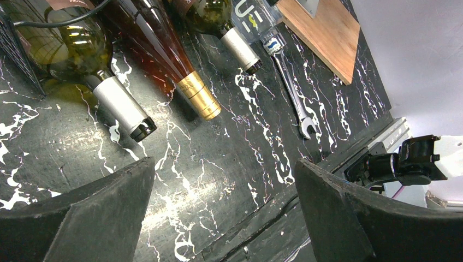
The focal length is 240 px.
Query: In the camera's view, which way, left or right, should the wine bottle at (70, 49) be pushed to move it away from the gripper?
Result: left
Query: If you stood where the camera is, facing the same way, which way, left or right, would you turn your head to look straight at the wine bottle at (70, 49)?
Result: left
